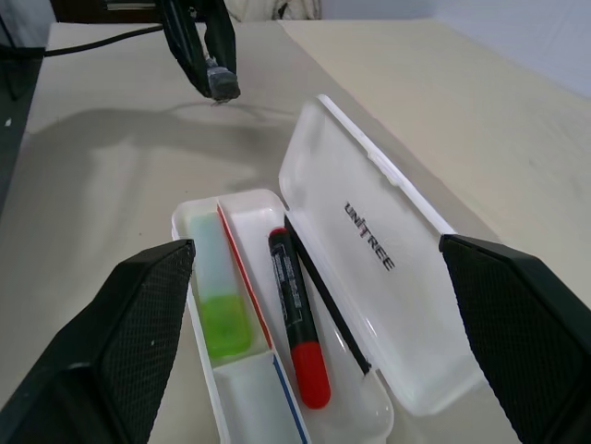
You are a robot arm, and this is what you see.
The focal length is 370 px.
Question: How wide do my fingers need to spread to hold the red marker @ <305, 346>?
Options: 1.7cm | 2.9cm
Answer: 1.7cm

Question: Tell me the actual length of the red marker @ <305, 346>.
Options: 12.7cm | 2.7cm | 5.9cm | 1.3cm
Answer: 12.7cm

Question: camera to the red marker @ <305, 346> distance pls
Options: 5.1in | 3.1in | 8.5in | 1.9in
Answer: 8.5in

